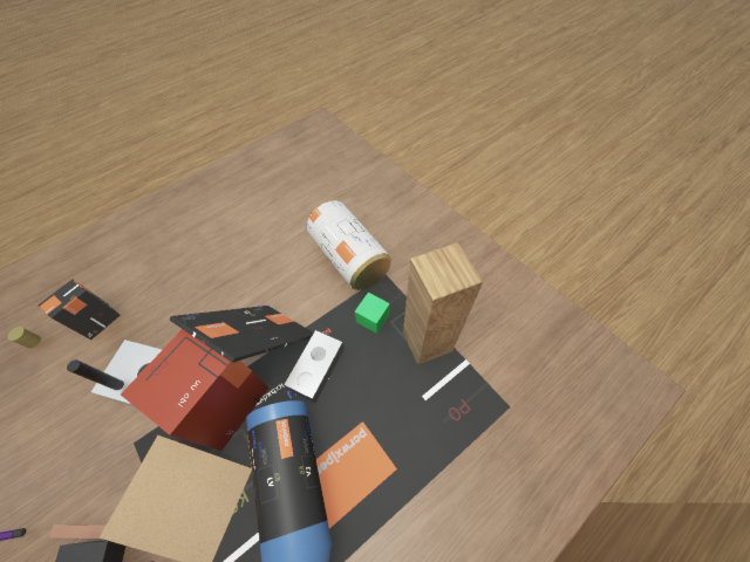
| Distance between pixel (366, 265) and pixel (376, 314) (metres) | 0.063 |
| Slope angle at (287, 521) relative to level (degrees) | 4 |
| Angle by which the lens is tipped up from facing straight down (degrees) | 31 |
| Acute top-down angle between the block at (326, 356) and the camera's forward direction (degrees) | 27 |
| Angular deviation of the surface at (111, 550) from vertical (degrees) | 1 |
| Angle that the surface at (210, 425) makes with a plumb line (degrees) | 0 |
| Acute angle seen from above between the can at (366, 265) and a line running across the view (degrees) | 55 |
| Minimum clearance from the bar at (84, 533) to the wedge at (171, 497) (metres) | 0.013 |
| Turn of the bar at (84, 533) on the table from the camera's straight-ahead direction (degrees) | 87 |
